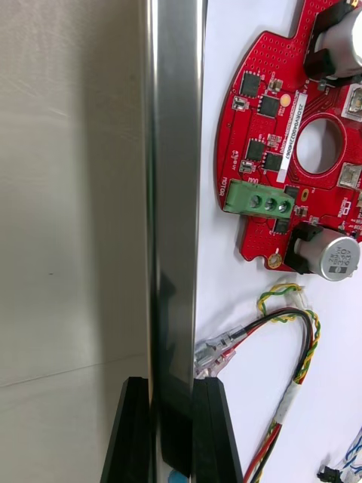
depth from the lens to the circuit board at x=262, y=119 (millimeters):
116
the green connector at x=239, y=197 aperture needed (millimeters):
12
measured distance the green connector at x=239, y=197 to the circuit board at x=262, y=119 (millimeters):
32
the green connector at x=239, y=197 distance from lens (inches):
4.7
